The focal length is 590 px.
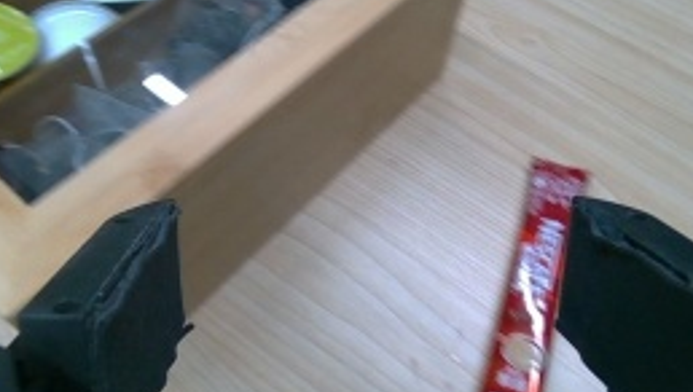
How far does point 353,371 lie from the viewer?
23.1 cm

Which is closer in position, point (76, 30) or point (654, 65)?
point (76, 30)

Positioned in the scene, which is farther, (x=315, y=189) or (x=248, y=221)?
(x=315, y=189)

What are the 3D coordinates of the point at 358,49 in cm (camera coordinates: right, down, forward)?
(0.4, -5.5, 21.8)

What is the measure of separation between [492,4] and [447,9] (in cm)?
10.1

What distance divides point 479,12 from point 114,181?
0.256 metres

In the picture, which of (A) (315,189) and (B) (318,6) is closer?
(B) (318,6)

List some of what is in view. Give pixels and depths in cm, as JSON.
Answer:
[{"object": "tea box", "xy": [291, 127], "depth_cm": 21.1}]

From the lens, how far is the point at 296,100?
0.202 metres

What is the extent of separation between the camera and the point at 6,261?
15.3 cm

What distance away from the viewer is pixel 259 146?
0.201 metres

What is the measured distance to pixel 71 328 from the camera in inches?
2.47

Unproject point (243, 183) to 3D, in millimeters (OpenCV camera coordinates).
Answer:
(-37, -4, 207)

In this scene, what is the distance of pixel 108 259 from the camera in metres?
0.076

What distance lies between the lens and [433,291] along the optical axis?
25.2cm

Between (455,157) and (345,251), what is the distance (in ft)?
0.251

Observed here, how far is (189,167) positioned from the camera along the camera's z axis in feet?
0.572

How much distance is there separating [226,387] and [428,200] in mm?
123
